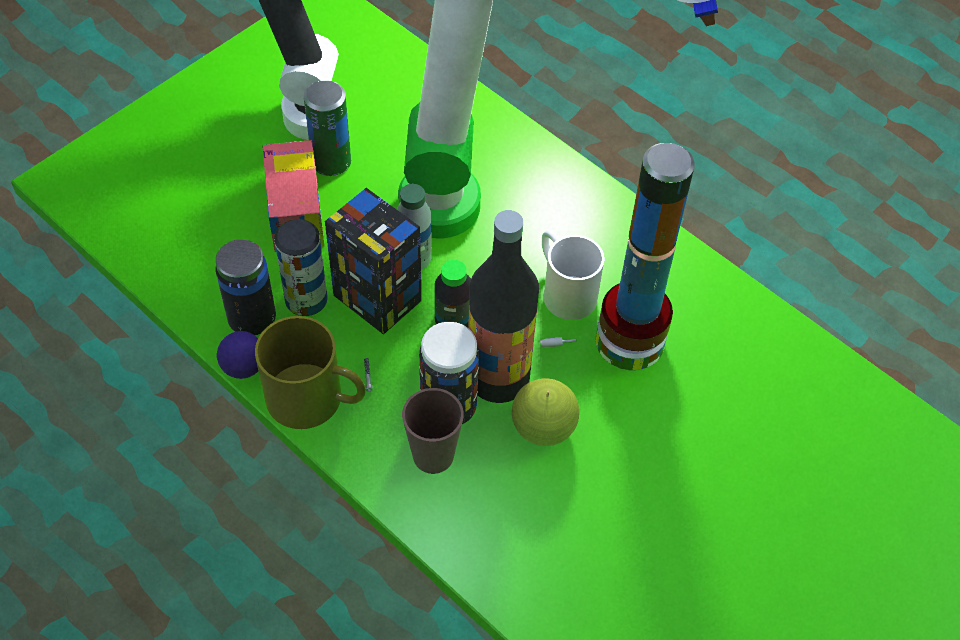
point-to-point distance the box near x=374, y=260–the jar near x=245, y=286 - 0.16 m.
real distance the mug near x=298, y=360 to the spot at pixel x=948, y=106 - 1.85 m.
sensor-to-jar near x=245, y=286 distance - 1.54 m.
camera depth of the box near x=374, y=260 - 1.51 m.
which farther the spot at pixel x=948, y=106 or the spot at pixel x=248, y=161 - The spot at pixel x=948, y=106.
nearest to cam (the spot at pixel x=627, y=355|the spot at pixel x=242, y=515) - The spot at pixel x=627, y=355.
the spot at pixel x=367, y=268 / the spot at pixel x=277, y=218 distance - 0.17 m.
